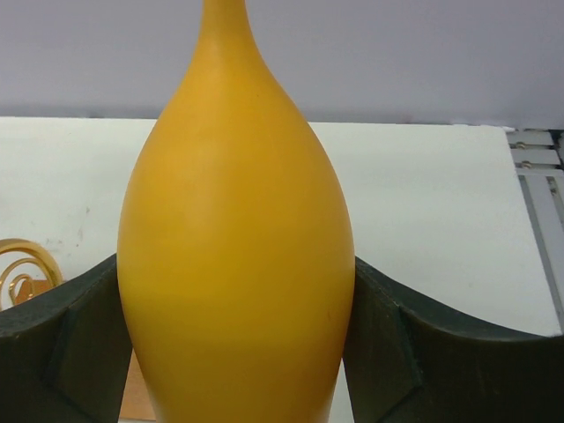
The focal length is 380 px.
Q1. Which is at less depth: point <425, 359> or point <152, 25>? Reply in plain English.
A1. Point <425, 359> is in front.

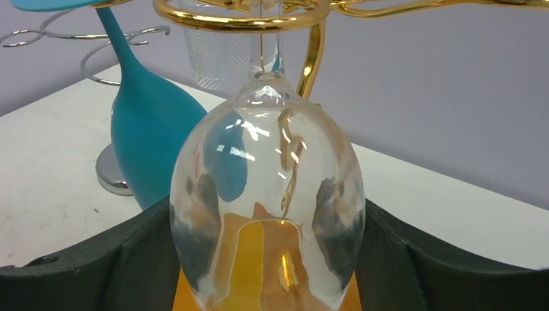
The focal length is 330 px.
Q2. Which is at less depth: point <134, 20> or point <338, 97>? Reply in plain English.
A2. Point <338, 97> is in front.

